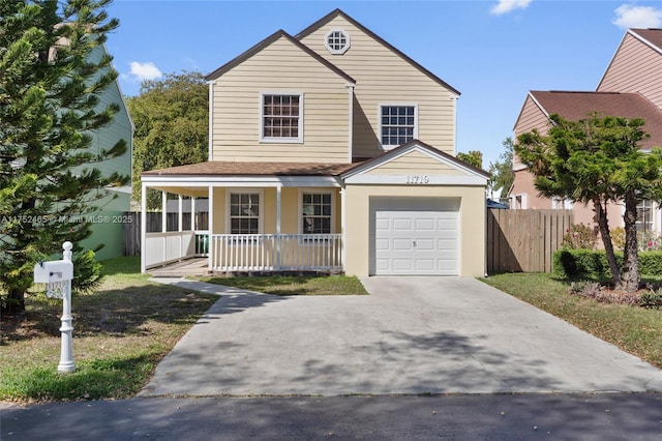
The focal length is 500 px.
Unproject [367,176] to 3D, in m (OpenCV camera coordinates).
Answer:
(1.01, -1.21, 13.91)

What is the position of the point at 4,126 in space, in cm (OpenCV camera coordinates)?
(-494, -142, 763)

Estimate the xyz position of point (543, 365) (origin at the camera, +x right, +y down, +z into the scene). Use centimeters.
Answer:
(265, 181, 628)

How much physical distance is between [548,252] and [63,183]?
1352 centimetres

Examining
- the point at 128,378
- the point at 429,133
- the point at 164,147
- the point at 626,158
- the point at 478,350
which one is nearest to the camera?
the point at 128,378

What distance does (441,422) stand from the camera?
4.54 metres

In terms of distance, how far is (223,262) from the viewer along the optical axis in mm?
15141

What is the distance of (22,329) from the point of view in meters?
7.83

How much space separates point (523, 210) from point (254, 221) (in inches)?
331

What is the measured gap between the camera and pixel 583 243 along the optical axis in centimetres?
1560

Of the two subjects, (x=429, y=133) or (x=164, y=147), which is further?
(x=164, y=147)

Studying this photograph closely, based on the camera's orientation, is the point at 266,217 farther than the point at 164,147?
No

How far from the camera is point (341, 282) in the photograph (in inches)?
515

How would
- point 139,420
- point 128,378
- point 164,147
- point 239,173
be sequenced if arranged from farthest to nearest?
point 164,147 > point 239,173 > point 128,378 > point 139,420

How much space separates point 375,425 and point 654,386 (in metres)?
3.31

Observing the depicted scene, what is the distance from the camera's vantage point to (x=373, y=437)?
4.23 meters

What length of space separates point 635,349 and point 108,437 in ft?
22.1

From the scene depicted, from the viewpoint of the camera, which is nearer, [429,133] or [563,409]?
[563,409]

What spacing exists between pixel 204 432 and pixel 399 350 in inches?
131

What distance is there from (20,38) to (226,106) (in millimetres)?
8474

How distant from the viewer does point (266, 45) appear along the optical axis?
52.3 feet

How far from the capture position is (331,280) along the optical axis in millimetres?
13484

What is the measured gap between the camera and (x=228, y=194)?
15750 mm
